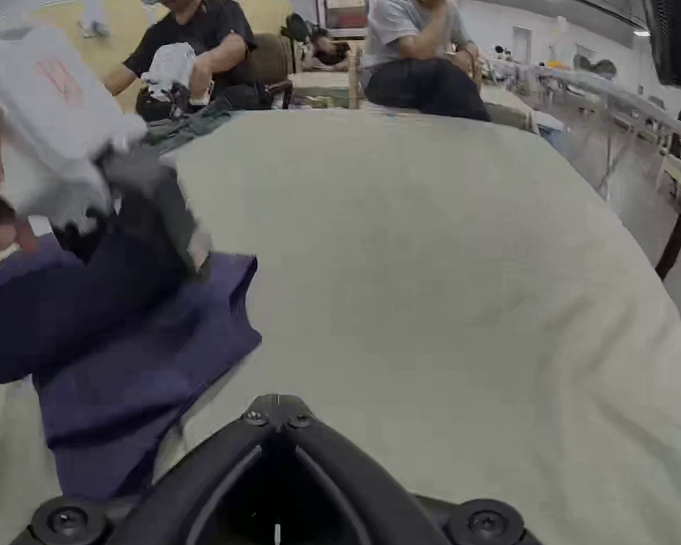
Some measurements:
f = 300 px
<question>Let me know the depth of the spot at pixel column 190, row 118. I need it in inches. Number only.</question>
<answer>30.3</answer>
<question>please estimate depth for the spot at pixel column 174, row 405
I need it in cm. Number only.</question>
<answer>17.5</answer>
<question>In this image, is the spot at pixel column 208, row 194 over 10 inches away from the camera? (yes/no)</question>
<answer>Yes</answer>
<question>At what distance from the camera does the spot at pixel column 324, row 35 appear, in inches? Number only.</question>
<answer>96.9</answer>
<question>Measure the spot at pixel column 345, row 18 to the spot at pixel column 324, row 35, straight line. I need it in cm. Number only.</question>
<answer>66.6</answer>
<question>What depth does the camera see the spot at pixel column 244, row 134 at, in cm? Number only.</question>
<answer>67.1</answer>
